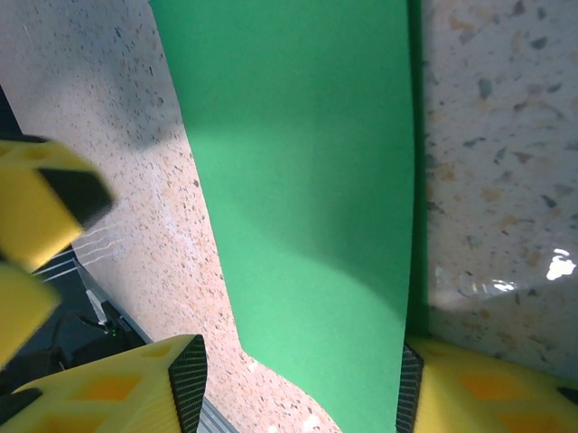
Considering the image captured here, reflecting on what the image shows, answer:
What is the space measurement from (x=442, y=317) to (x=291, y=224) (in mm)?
50

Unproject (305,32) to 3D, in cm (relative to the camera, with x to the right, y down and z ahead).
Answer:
(0.3, -4.2, 7.8)

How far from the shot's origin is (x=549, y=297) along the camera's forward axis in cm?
6.1

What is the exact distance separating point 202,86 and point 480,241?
9.6 cm

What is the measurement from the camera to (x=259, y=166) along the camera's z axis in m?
0.110

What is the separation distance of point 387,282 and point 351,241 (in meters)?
0.014

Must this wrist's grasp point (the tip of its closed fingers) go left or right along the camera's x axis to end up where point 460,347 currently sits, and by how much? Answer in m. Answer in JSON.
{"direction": "right", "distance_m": 0.037}

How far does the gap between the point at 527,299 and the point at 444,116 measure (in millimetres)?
37

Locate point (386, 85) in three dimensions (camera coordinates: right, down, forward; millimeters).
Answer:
(19, -26, 69)

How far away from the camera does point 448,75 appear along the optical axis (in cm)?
6.0

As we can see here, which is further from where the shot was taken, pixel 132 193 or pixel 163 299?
pixel 163 299

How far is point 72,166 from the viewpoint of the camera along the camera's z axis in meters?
0.123

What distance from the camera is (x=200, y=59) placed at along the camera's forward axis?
112 millimetres

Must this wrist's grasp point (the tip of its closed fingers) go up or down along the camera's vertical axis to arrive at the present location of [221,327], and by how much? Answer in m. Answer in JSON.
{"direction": "down", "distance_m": 0.024}

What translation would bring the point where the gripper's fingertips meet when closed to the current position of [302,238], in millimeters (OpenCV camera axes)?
(2, -29, 14)

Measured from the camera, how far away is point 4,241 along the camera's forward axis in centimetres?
13.2

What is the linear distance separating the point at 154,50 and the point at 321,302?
0.112 m

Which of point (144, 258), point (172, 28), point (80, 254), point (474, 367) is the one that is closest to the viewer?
point (474, 367)

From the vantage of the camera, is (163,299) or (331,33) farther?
(163,299)

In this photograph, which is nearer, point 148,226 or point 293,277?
point 293,277

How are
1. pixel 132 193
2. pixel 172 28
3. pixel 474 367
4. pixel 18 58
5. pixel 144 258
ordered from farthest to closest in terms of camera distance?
1. pixel 18 58
2. pixel 144 258
3. pixel 132 193
4. pixel 172 28
5. pixel 474 367

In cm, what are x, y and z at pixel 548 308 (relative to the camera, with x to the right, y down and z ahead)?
(4.6, 1.6, 6.2)

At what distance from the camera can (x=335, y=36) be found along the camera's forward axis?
0.073 m

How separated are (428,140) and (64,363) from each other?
1.613 ft

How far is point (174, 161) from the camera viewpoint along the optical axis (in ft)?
0.517

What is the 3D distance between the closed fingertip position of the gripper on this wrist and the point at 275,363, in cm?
7.0

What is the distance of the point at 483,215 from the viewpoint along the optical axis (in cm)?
6.5
